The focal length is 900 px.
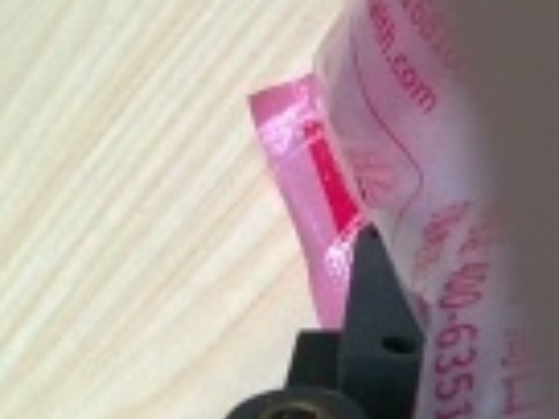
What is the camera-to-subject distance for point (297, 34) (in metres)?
0.199

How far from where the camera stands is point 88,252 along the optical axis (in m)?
0.202

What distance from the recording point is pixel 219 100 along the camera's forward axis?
20.2 centimetres

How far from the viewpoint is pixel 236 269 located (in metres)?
0.176

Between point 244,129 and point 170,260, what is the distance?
3.2cm

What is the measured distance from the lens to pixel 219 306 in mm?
174

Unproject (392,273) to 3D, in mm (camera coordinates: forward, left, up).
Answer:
(105, -14, -8)

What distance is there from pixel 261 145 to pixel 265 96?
0.039 ft

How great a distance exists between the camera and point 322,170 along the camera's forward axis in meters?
0.171

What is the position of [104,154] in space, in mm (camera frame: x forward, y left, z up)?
(215, 39, 12)

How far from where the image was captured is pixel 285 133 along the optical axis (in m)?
0.182

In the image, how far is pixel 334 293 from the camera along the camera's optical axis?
154mm

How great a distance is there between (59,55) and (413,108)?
14.5 cm

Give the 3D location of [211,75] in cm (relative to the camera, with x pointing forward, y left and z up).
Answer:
(20.8, 1.4, 2.9)

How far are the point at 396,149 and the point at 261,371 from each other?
0.056 m

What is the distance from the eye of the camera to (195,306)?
0.177 meters
